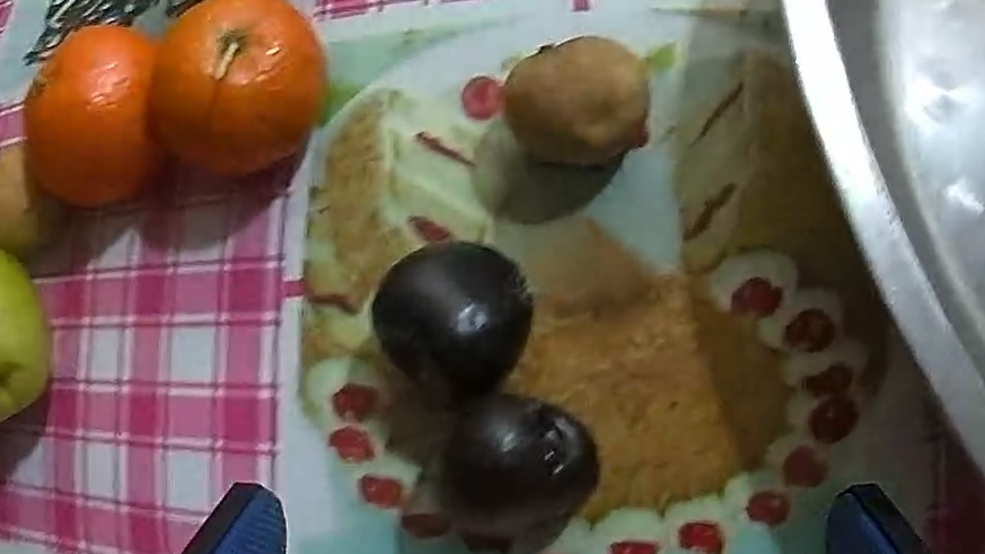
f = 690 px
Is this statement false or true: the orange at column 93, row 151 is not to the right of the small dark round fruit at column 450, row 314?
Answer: true
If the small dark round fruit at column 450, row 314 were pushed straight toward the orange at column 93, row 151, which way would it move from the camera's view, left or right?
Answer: left
